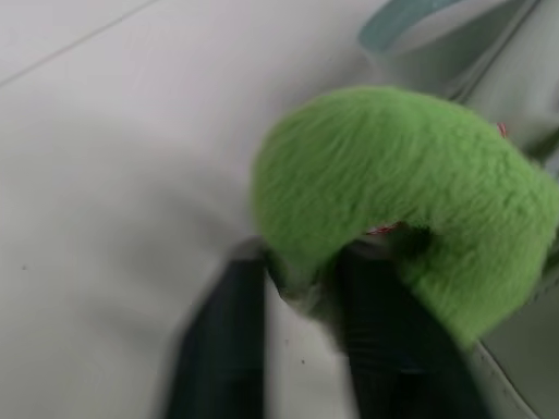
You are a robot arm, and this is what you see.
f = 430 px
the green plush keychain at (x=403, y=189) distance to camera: 6.8 centimetres.
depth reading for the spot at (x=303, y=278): 8.1 centimetres.
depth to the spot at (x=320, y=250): 7.6 centimetres.
